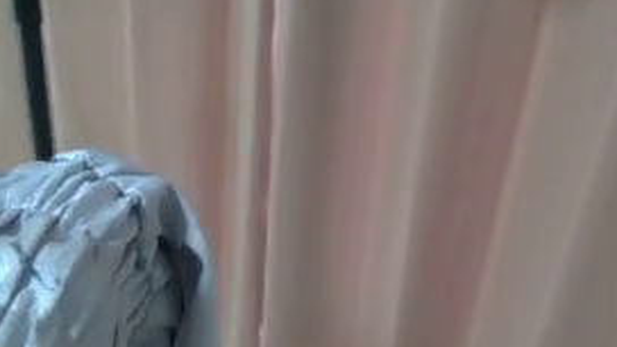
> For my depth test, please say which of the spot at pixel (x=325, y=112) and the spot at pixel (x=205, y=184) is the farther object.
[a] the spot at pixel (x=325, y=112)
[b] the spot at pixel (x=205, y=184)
[b] the spot at pixel (x=205, y=184)
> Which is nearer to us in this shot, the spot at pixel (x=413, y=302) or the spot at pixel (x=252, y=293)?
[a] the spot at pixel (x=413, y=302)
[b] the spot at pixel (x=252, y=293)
[a] the spot at pixel (x=413, y=302)
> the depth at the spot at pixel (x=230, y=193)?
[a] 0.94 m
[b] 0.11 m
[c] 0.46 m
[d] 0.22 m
[a] 0.94 m
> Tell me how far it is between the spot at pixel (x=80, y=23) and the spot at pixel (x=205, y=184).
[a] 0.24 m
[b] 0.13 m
[a] 0.24 m
